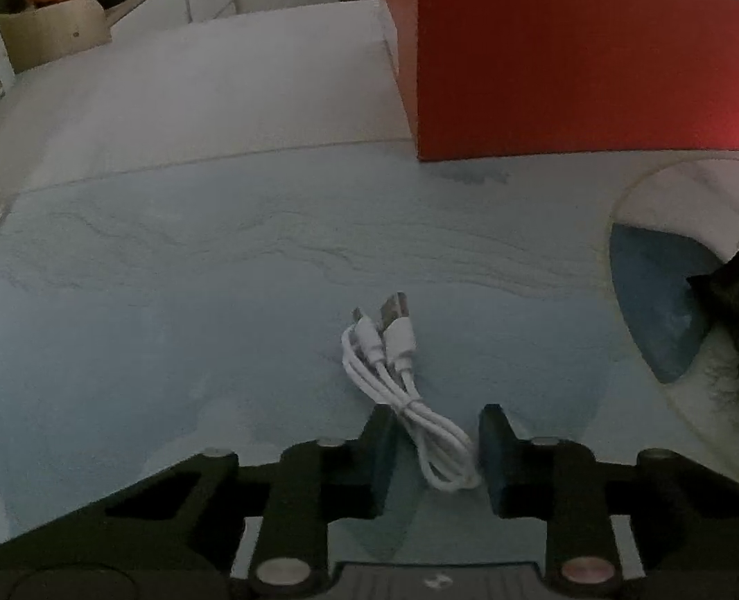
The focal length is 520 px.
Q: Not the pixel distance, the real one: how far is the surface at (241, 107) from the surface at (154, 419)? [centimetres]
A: Somewhere around 24.7 cm.
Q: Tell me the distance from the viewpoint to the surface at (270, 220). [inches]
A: About 10.2 in from the camera.
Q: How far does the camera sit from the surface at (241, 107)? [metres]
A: Approximately 0.350 m.
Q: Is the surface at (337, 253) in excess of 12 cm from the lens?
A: yes
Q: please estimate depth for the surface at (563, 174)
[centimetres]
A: 26.5 cm.
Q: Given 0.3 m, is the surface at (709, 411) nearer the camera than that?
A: yes
